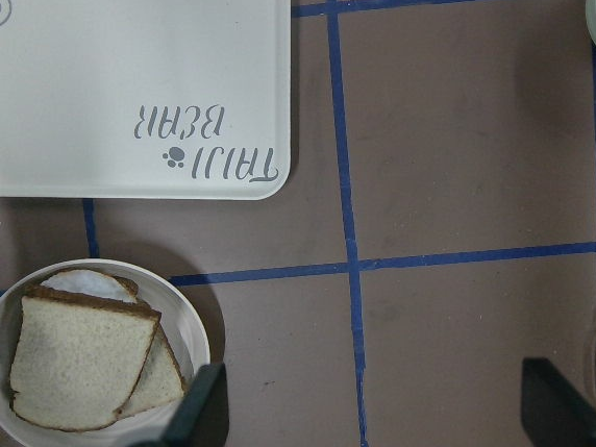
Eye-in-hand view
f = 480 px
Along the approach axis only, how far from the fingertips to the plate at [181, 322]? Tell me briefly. About 30.1 cm, forward only.
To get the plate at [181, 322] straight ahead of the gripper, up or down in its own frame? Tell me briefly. You'd move down.
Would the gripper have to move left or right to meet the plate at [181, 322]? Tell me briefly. For the plate at [181, 322], it's left.
